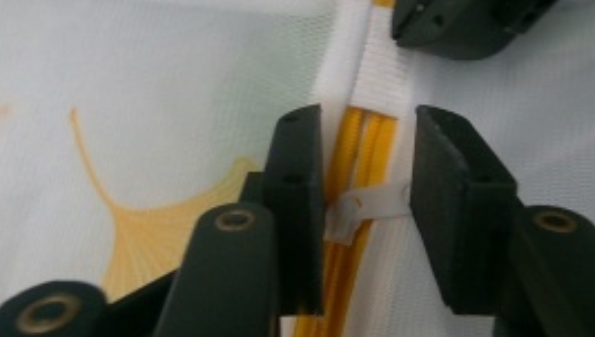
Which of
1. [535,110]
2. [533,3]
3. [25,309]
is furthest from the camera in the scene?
[535,110]

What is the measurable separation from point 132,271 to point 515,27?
9.6 centimetres

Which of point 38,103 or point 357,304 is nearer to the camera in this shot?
point 357,304

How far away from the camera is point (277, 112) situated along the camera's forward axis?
0.115 meters

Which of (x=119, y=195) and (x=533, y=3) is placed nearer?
(x=533, y=3)

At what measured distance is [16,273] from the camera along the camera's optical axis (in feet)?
0.374

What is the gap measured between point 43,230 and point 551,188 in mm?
116

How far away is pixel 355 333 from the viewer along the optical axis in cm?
10.2

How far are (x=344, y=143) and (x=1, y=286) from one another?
0.083m

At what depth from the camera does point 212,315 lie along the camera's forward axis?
0.053 metres

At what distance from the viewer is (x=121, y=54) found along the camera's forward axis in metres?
0.124

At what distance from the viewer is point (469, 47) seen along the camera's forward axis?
100 millimetres

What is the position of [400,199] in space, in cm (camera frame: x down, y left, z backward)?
(0.7, -2.3, -10.6)

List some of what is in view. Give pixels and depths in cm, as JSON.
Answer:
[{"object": "orange zipper", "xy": [344, 284], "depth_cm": 10.5}]

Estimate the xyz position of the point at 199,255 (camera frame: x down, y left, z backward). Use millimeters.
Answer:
(11, 12, -62)

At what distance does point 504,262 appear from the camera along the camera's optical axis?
0.222ft

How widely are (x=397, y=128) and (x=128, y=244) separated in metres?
0.066

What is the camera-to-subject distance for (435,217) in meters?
0.078
